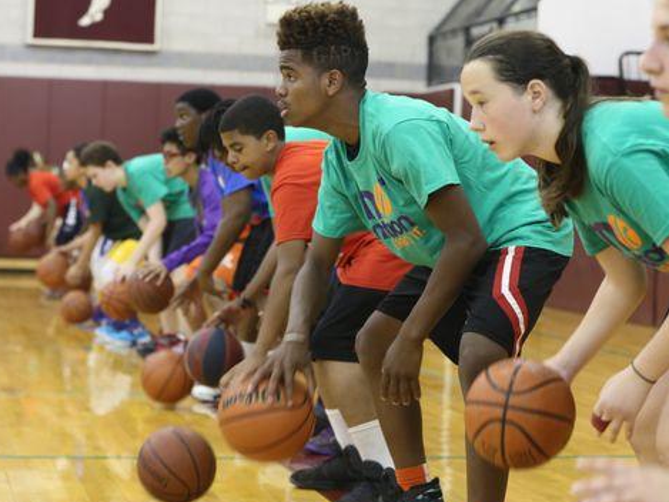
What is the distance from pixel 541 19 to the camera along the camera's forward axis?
12749 mm

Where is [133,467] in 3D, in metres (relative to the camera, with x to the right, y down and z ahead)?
(-0.88, 0.95, 5.39)

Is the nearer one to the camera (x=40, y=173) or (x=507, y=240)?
(x=507, y=240)

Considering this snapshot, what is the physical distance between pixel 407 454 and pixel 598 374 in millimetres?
4674

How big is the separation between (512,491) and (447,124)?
6.00ft

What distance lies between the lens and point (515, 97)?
3.10 metres

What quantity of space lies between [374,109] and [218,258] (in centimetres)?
262

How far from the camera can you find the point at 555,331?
11801mm

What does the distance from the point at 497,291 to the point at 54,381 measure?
4846 mm

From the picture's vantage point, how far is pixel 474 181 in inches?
153

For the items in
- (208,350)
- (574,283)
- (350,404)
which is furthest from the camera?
(574,283)

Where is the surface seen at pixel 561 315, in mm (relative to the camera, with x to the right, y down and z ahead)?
(2497, 715, 13395)

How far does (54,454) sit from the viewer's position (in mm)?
5634

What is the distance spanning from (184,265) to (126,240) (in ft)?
6.87

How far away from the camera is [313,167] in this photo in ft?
16.3

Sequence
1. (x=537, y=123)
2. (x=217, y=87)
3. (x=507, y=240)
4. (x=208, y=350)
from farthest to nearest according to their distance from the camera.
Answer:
(x=217, y=87) > (x=208, y=350) > (x=507, y=240) > (x=537, y=123)

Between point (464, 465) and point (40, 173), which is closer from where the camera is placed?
point (464, 465)

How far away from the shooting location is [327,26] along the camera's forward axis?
4.02 meters

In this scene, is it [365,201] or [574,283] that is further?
[574,283]

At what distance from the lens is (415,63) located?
16.9 meters

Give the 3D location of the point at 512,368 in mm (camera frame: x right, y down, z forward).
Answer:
(433, 286, 2954)

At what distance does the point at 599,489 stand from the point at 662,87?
68 centimetres

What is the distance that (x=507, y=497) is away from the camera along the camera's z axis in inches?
191
